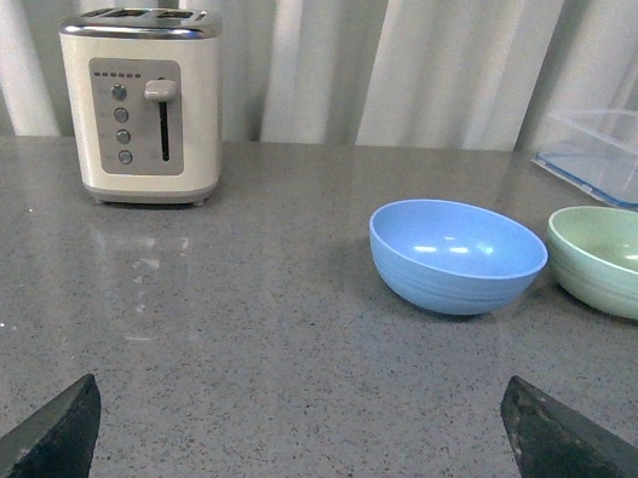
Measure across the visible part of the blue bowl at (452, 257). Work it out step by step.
Physical size ≈ 12.3 cm
Edges: (373, 257), (546, 257)
Apparent size = 546 - 373 = 173 px
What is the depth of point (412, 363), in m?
0.33
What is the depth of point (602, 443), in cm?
7.8
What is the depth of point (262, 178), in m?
0.63
